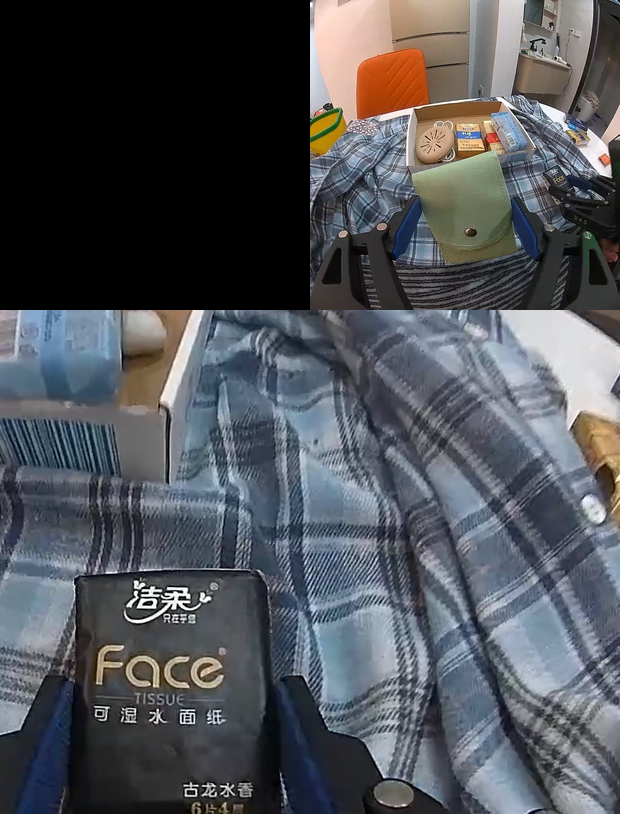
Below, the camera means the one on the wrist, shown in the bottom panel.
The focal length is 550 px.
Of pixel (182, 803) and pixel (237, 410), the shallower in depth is pixel (182, 803).
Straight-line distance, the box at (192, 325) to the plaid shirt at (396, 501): 9 centimetres.
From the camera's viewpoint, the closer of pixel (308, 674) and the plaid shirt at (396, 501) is pixel (308, 674).
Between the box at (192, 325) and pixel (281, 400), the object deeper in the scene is pixel (281, 400).
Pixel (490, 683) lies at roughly 15 centimetres from the camera.
